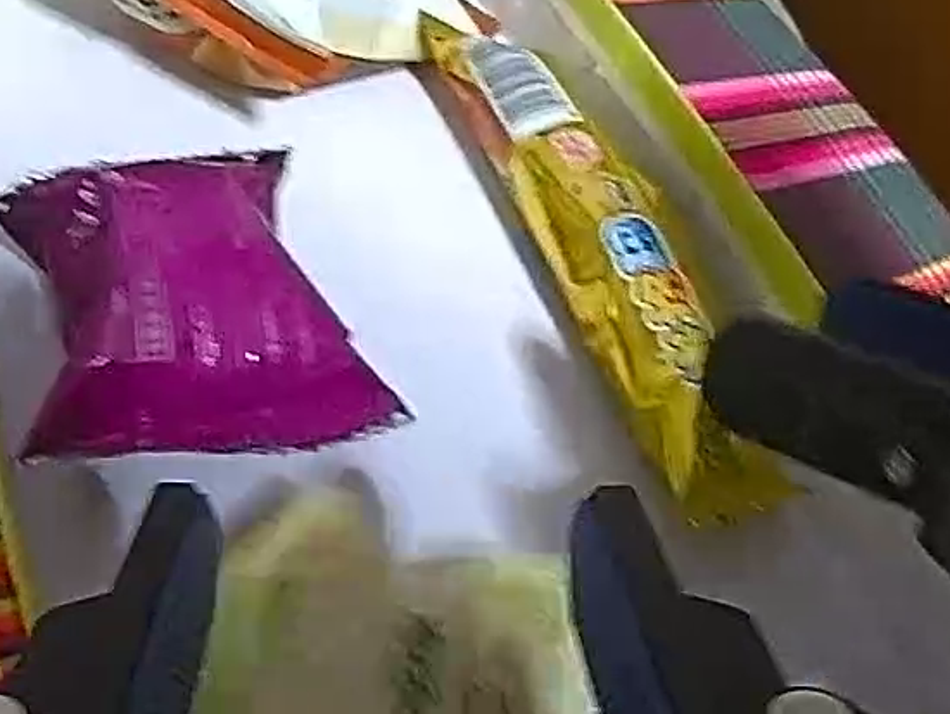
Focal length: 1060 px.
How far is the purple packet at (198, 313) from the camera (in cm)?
17.8
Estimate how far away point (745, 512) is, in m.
0.181
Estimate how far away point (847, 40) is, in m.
0.966
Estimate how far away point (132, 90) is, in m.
0.232
